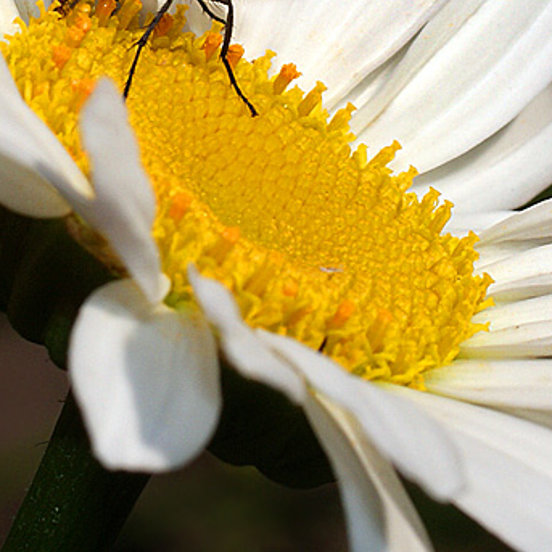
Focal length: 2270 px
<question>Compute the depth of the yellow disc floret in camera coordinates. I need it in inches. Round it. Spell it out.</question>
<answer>Three inches.</answer>
